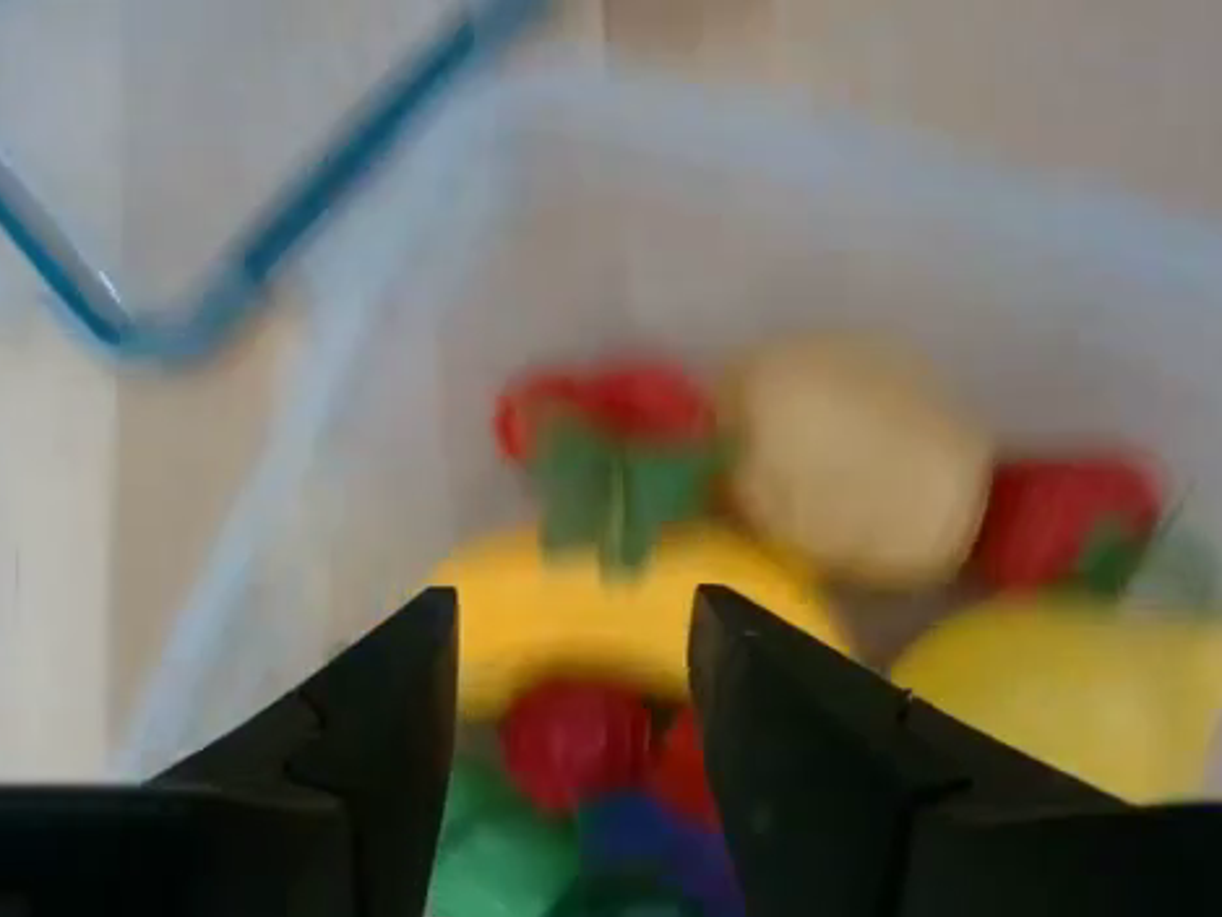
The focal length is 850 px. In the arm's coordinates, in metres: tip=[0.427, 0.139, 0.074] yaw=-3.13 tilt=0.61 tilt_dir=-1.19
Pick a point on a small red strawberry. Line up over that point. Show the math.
Small red strawberry: pixel (1077, 498)
Where the gripper would land: (620, 634)
Gap right in the image ≈ 0.077 m
Gap up in the image ≈ 0.022 m
Image right, in the arm's axes = (cos(yaw), sin(yaw)) = (cos(-3.13), sin(-3.13)) = (-1.000, -0.012)
Image up, in the arm's axes = (-sin(yaw), cos(yaw)) = (0.012, -1.000)
Move = gap right * image right + gap up * image up = 0.077 * (-1.000, -0.012) + 0.022 * (0.012, -1.000) = (-0.077, -0.023) m
Goal = tip + move = (0.427, 0.139) + (-0.077, -0.023) = (0.350, 0.116) m
Distance to move = sqrt((-0.077)^2 + (-0.023)^2) = 0.080 m
Lined up before moving (within 0.02 m)? 0.080 >= 0.02, so no
